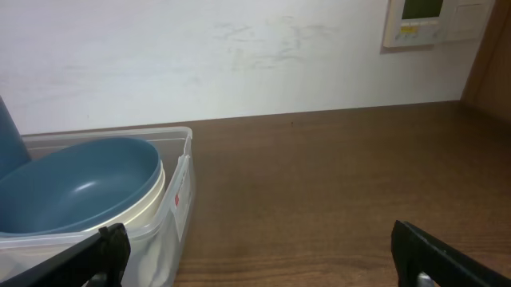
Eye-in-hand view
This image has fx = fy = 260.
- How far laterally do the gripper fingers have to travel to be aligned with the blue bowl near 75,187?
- For the blue bowl near 75,187: 237 millimeters to the left.
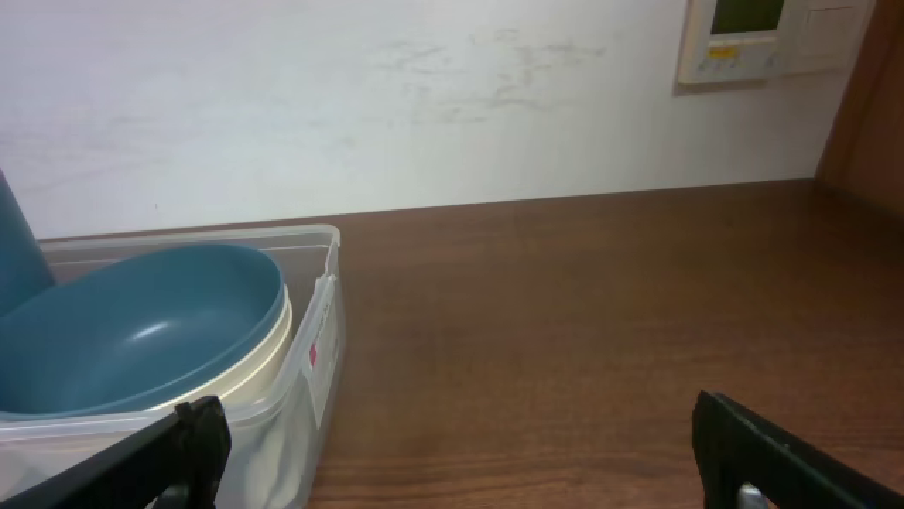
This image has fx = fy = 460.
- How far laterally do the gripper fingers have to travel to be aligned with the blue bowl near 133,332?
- For the blue bowl near 133,332: 237 millimeters to the left.
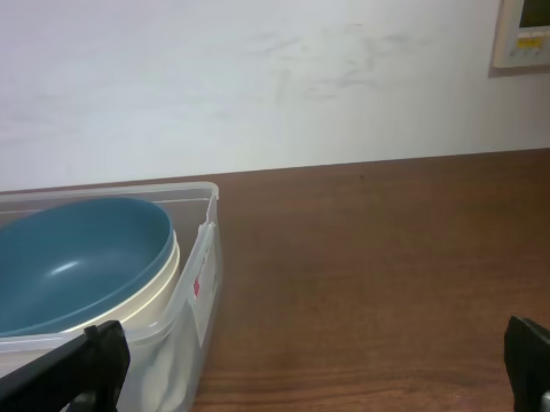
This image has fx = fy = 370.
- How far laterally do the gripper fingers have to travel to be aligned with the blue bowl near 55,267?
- For the blue bowl near 55,267: 234 millimeters to the left.
